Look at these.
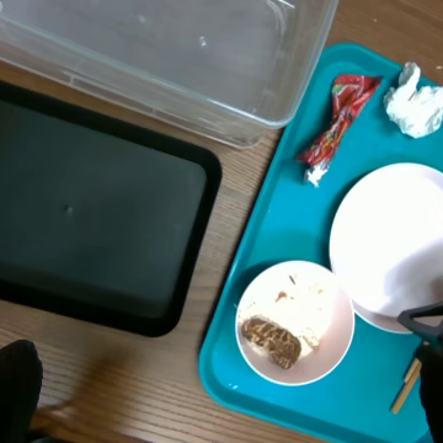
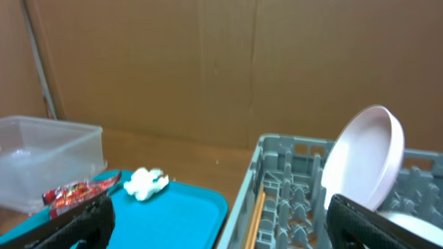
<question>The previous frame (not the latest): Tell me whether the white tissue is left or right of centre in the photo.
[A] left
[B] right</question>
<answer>B</answer>
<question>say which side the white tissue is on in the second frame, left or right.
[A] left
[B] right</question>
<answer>A</answer>
